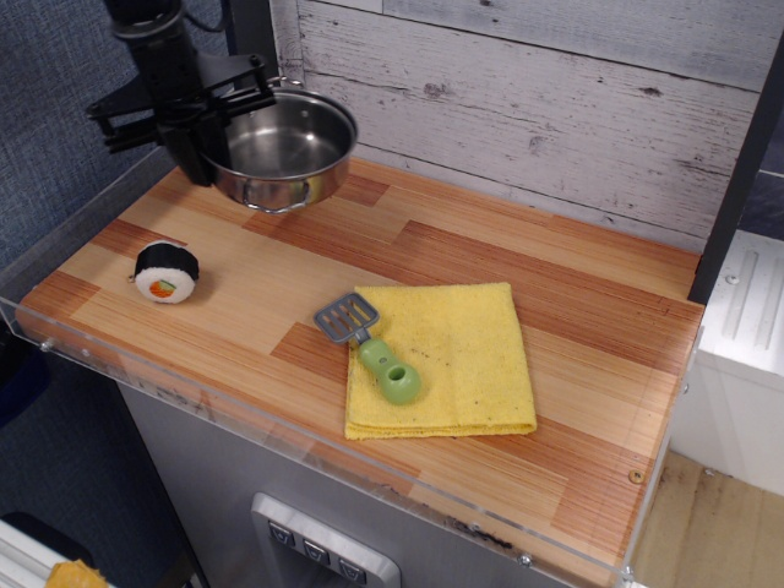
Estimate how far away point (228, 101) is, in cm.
43.3
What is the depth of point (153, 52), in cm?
38.9
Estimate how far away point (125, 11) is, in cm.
37.2
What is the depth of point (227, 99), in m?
0.434
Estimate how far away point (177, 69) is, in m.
0.400
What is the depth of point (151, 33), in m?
0.373
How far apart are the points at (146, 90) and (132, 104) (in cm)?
1.3
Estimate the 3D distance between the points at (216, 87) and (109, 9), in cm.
6.8
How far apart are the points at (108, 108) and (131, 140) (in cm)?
2.2
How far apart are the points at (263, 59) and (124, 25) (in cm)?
7.7
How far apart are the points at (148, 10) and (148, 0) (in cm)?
0.5
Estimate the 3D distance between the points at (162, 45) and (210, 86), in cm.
3.5
